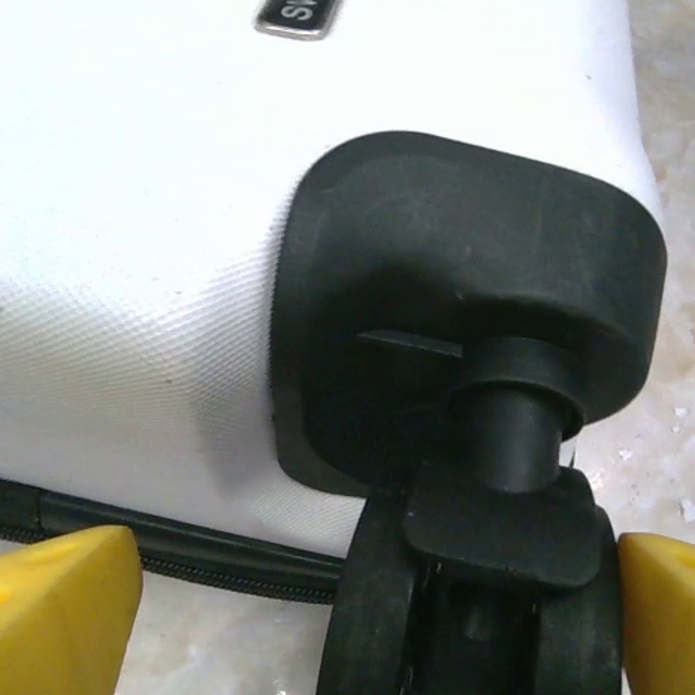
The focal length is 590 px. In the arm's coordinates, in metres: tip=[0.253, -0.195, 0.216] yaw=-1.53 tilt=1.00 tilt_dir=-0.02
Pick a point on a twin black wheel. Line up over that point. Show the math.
Twin black wheel: pixel (474, 618)
Going straight down, the gripper lands at: (371, 560)
Gap right in the image: about 0.014 m
Gap up in the image: about -0.009 m
Image right, in the arm's axes = (cos(yaw), sin(yaw)) = (cos(-1.53), sin(-1.53)) = (0.041, -0.999)
Image up, in the arm's axes = (-sin(yaw), cos(yaw)) = (0.999, 0.041)
Move = gap right * image right + gap up * image up = 0.014 * (0.041, -0.999) + (-0.009) * (0.999, 0.041) = (-0.008, -0.014) m
New position = tip + move = (0.253, -0.195) + (-0.008, -0.014) = (0.245, -0.209) m
Length of the move = sqrt((-0.008)^2 + (-0.014)^2) = 0.016 m
Lined up before the move (within 0.02 m)? 0.016 < 0.02, so yes
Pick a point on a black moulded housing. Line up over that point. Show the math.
Black moulded housing: pixel (495, 266)
Going straight down, the gripper lands at: (371, 560)
Gap right in the image: about 0.018 m
Gap up in the image: about 0.042 m
Image right, in the arm's axes = (cos(yaw), sin(yaw)) = (cos(-1.53), sin(-1.53)) = (0.041, -0.999)
Image up, in the arm's axes = (-sin(yaw), cos(yaw)) = (0.999, 0.041)
Move = gap right * image right + gap up * image up = 0.018 * (0.041, -0.999) + 0.042 * (0.999, 0.041) = (0.043, -0.016) m
New position = tip + move = (0.253, -0.195) + (0.043, -0.016) = (0.296, -0.211) m
Length of the move = sqrt(0.043^2 + (-0.016)^2) = 0.046 m
Lined up before the move (within 0.02 m)? 0.046 >= 0.02, so no
